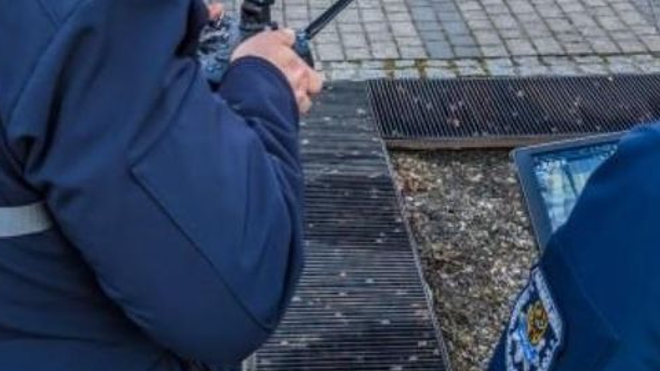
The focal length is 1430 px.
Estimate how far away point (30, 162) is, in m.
1.176
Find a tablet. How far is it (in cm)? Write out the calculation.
Location: (558, 177)
Endpoints: (528, 219), (601, 133)
Size in the image = √((601 − 528)² + (219 − 133)²) = 113 px
Actual size ≈ 11.6 cm
Depth = focal length × actual size ÷ size in the image = 1430 × 11.6 ÷ 113 = 146.8 cm
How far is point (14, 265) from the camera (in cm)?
120.9
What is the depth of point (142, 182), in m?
1.171
